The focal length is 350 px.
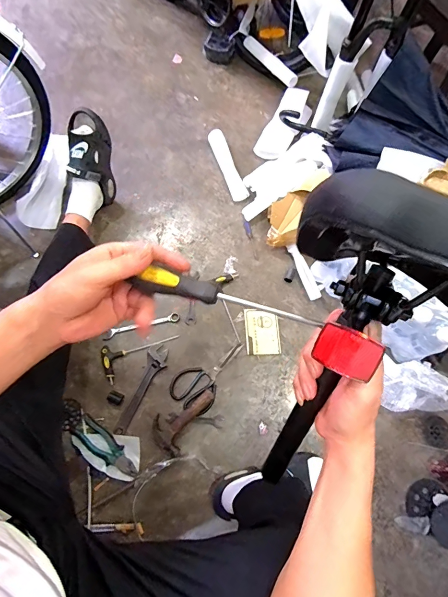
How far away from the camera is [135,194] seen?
110.0 centimetres

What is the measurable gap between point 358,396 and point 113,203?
961 mm

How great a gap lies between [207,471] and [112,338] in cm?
41.8

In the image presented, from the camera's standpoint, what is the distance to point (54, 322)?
13.41 inches

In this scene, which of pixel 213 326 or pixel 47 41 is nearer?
pixel 213 326

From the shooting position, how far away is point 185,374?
36.32 inches

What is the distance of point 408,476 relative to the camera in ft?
2.831

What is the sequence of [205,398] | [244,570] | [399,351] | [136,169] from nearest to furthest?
[244,570]
[205,398]
[399,351]
[136,169]

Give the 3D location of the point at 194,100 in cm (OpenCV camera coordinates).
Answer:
(-10.4, -70.8, 124.8)

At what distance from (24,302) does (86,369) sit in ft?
2.002

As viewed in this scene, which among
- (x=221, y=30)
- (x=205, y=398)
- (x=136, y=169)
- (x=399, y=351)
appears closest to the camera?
(x=205, y=398)

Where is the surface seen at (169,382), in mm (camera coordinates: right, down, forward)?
(-144, 220, 912)

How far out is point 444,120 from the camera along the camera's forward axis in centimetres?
92.2

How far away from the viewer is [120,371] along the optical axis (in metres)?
0.908

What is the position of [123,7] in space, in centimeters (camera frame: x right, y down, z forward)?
(-40.0, -115.5, 138.3)

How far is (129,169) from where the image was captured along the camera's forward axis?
1138 millimetres

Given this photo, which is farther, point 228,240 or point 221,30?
point 221,30

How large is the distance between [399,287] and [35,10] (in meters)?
1.688

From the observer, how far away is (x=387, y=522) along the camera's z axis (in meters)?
0.840

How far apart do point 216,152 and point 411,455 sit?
104.7 cm

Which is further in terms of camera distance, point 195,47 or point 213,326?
point 195,47

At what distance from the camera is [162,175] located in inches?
45.00

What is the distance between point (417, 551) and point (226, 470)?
484 millimetres
